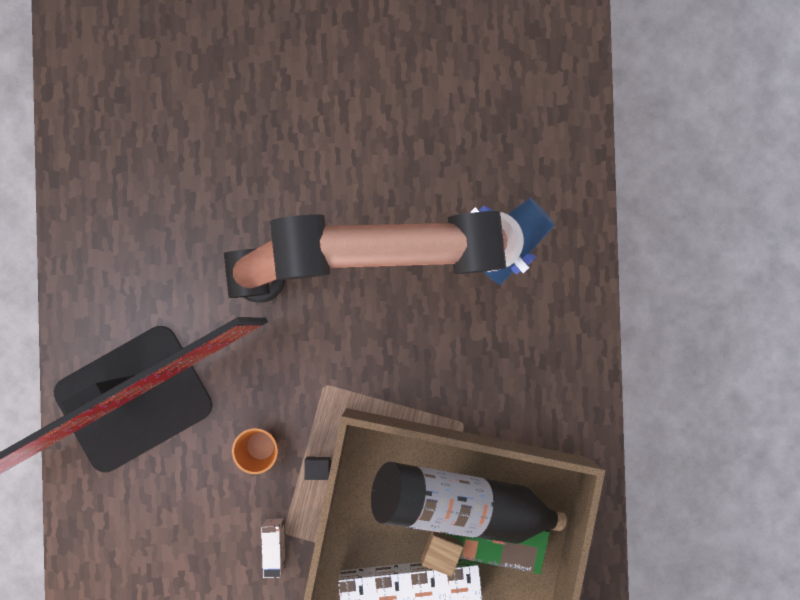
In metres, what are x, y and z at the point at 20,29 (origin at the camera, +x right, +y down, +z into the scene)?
(-0.874, -0.623, 2.732)

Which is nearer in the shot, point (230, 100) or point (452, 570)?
point (452, 570)

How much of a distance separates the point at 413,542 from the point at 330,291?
42.9cm

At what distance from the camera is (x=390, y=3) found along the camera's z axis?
194.3cm

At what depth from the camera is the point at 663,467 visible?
2.715 m

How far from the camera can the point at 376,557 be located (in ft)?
6.308

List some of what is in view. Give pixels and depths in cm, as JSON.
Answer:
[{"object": "block", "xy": [316, 468], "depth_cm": 188.6}, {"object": "cup", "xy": [254, 451], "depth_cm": 192.5}]

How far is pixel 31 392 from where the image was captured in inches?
106.96

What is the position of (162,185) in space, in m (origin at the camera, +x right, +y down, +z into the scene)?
(-0.388, -0.187, 1.937)

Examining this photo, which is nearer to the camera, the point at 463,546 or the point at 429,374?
the point at 463,546

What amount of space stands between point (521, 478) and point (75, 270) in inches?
31.55

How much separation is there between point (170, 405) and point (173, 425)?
33mm

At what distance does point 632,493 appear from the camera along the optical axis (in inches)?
106.84

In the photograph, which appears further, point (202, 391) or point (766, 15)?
point (766, 15)

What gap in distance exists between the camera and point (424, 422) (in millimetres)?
1930

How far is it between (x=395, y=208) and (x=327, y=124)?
177mm

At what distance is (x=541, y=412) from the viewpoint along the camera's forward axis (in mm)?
1931

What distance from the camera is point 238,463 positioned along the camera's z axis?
6.062ft
